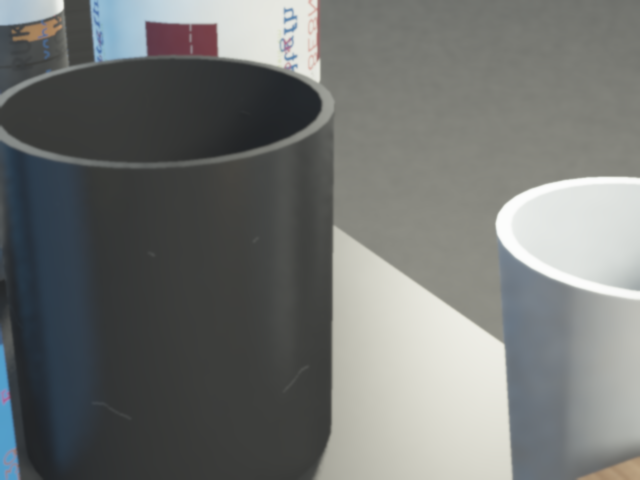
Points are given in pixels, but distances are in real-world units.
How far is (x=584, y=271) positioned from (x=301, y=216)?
0.239ft

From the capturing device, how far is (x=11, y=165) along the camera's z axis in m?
0.284

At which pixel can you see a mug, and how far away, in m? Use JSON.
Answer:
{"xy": [170, 268], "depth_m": 0.280}

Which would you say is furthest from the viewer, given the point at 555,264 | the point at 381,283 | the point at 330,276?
the point at 381,283

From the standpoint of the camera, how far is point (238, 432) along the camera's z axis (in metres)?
0.304

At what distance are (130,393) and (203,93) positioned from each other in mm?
97

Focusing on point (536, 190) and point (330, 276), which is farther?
point (330, 276)

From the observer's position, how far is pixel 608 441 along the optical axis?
0.861 ft

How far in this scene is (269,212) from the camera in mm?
285

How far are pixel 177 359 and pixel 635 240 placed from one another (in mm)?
117

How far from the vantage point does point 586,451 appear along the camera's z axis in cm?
26.6

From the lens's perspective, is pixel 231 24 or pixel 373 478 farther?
pixel 231 24

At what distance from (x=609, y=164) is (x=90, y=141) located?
1.947 m

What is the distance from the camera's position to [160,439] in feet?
0.982

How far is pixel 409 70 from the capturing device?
8.909 ft

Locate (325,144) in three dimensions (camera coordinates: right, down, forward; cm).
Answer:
(0.1, -2.4, 29.8)

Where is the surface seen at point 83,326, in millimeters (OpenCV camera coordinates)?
(-57, 21, 290)

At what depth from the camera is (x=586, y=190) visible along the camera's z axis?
0.297 meters
